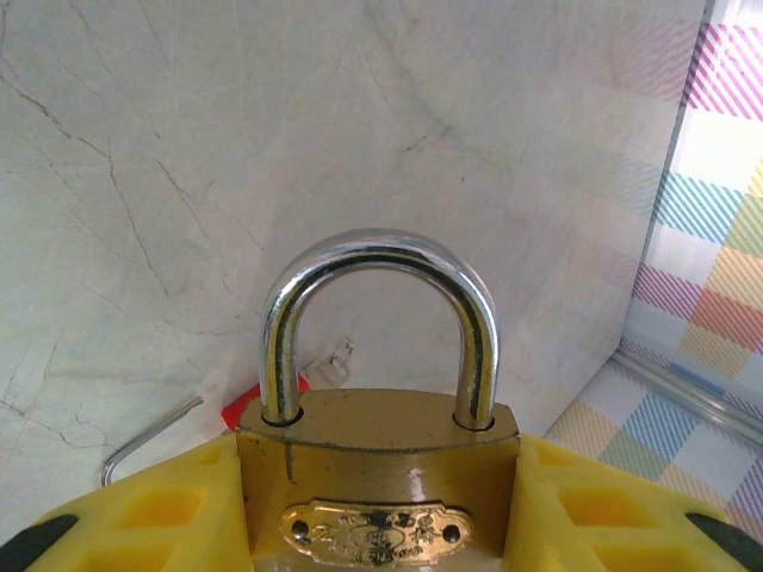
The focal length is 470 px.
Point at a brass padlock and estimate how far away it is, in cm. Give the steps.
Location: (372, 479)
Edges: (261, 400), (494, 400)
Span in the image = 494 - 261 = 233 px
Actual span ≈ 4.0 cm
Depth = focal length · actual span / span in the image = 470 · 4.0 / 233 = 8.1 cm
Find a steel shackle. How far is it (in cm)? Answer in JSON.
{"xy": [351, 250], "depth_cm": 7.2}
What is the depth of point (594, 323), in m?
0.65
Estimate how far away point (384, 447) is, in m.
0.07
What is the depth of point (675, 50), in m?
0.41
